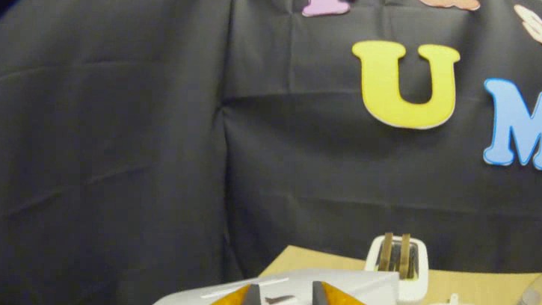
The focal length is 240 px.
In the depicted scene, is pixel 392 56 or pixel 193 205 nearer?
pixel 392 56

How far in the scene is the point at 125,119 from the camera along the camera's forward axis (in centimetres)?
66.8

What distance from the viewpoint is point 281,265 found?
71.0cm

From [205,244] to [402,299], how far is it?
0.788 m

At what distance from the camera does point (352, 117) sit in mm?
725

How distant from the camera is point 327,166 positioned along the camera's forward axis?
2.549 feet

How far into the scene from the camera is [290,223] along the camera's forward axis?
855 mm

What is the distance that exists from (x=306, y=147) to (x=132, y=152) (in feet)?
1.911

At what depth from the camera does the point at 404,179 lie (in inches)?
26.28

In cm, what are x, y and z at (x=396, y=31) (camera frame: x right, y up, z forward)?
(40.3, 48.0, 62.4)

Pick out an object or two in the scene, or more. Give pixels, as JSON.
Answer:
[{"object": "toaster", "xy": [399, 268]}]

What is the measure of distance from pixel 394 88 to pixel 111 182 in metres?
0.948

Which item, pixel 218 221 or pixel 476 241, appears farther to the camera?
pixel 218 221

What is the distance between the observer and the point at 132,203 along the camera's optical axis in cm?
68.5

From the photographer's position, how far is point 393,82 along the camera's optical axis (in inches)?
25.69

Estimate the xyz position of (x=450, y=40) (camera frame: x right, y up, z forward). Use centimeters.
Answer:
(56.7, 45.1, 53.4)

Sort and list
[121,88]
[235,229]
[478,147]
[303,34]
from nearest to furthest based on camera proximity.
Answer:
[478,147] → [121,88] → [303,34] → [235,229]

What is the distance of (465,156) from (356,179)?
1.255 ft
